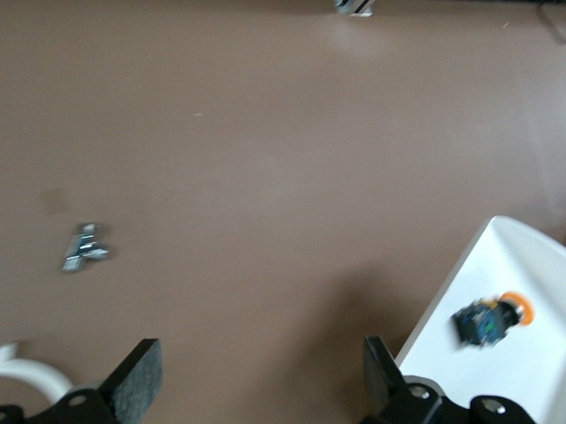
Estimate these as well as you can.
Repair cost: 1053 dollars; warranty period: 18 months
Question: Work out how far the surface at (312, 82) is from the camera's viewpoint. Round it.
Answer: From the viewpoint of this photo, the surface at (312, 82) is 0.58 metres away.

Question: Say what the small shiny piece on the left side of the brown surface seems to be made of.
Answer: It seems to be made of metal.

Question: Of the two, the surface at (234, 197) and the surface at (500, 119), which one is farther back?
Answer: Ranking the surface at (234, 197) and the surface at (500, 119) by depth, the farther comes out as the surface at (500, 119).

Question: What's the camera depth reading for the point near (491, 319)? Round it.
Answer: The camera's distance to the point near (491, 319) comes out to 0.36 metres.

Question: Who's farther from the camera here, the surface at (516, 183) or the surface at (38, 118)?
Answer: As for the surface at (516, 183) and the surface at (38, 118), the farther away is the surface at (516, 183).

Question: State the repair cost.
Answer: The repair cost is 1053 dollars.

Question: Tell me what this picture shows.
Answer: A brown surface seen between two black gripper fingers, with a small shiny metallic piece on the left and a white container holding a small dark object with an orange ring on the right.

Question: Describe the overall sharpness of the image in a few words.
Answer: Slightly soft and grainy

